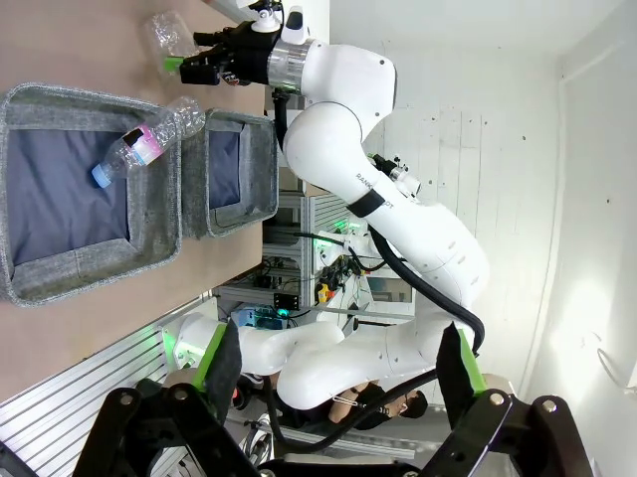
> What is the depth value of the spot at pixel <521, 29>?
219.5 cm from the camera.
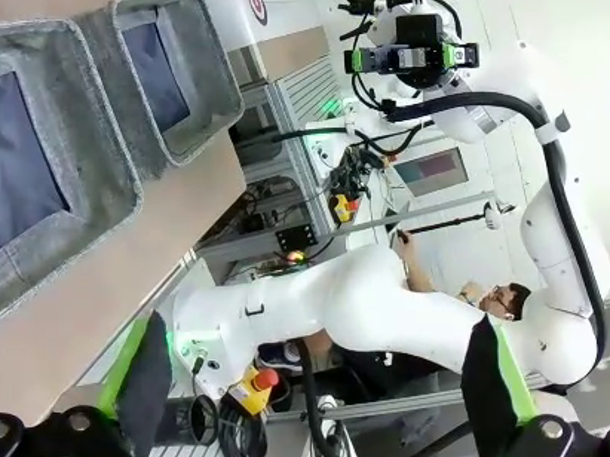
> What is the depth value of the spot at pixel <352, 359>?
256.8 cm from the camera.
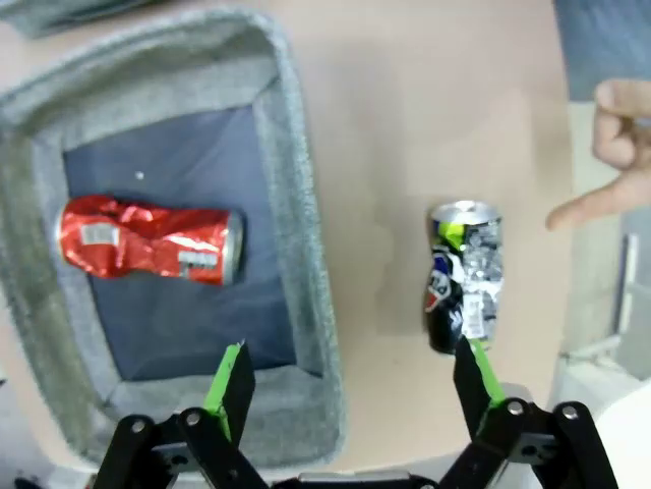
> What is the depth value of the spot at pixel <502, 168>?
27.3 cm from the camera.
